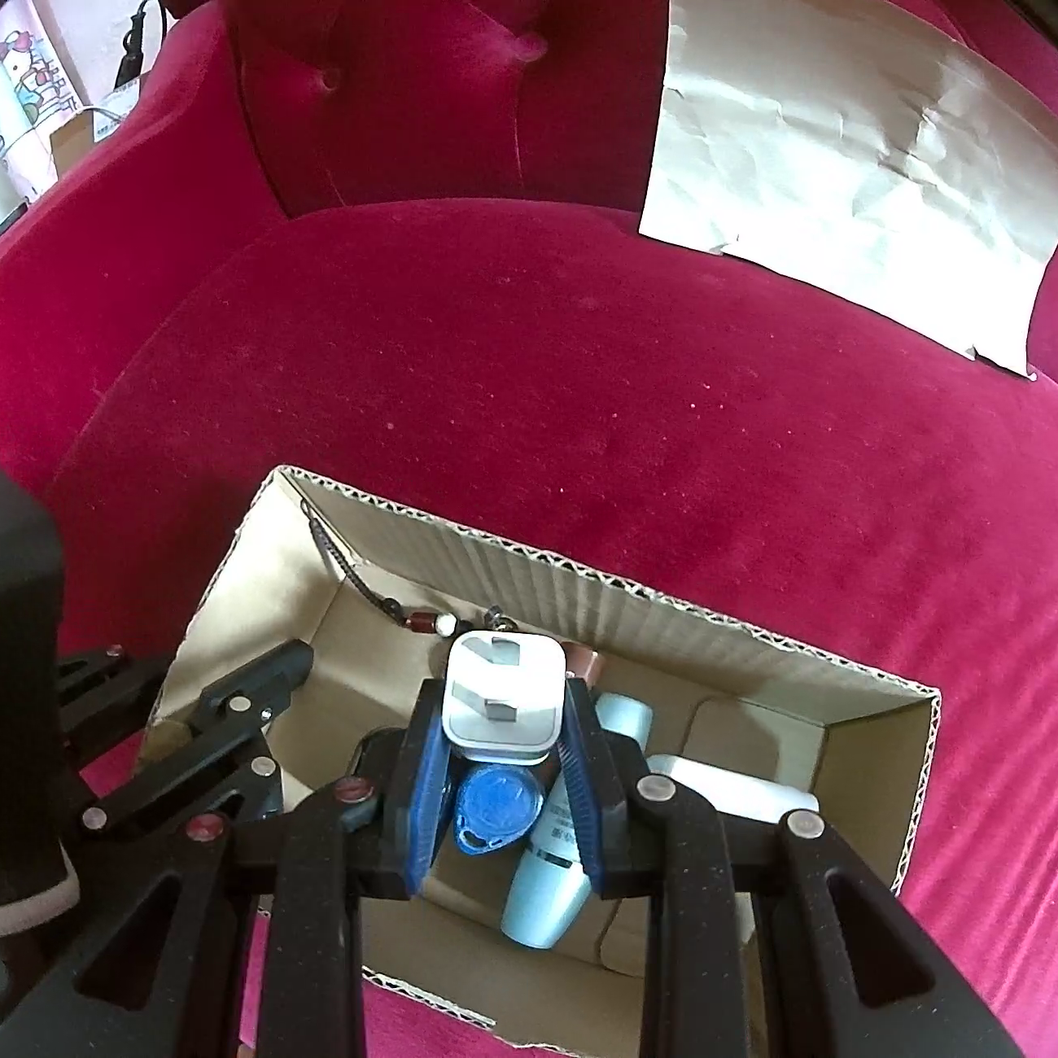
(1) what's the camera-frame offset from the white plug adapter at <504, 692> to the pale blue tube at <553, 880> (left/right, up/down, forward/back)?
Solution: 0.014 metres to the right, 0.065 metres down, 0.019 metres forward.
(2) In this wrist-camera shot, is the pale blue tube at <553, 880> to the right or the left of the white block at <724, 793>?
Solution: Left.
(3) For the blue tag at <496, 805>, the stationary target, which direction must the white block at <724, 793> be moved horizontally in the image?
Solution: Left.
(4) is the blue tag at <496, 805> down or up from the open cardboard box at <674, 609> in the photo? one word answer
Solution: Down.
